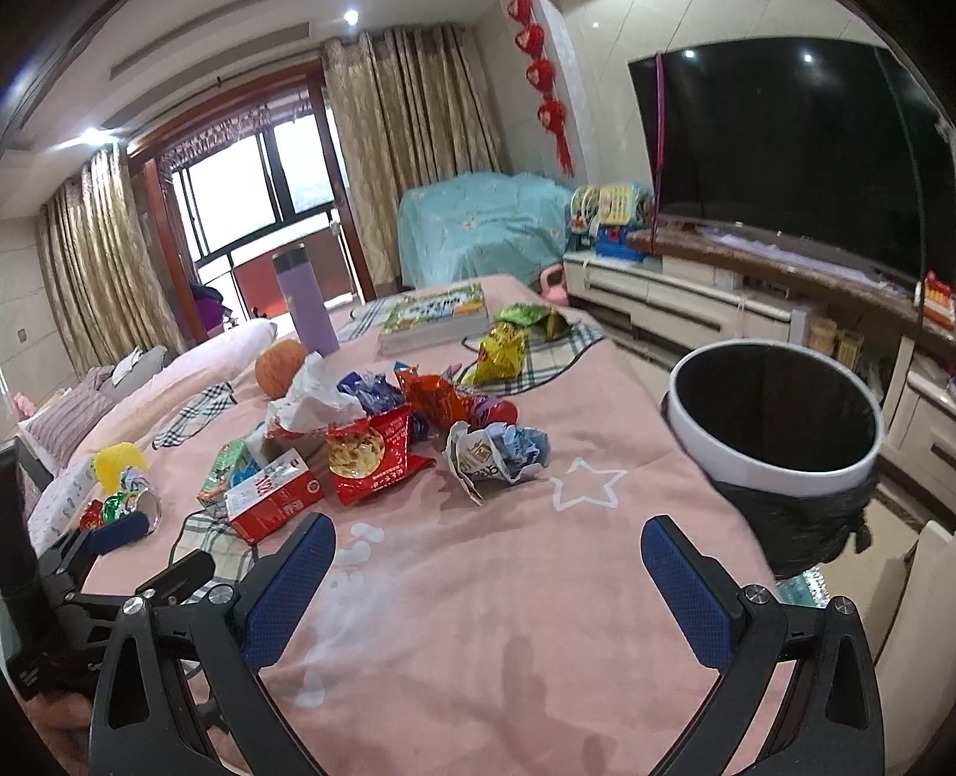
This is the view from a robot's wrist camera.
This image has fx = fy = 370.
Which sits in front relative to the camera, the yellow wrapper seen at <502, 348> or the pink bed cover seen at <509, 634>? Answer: The pink bed cover, I think.
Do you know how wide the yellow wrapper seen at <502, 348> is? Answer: Looks like 47 mm.
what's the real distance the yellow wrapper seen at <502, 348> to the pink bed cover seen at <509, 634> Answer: Estimated: 257 mm.
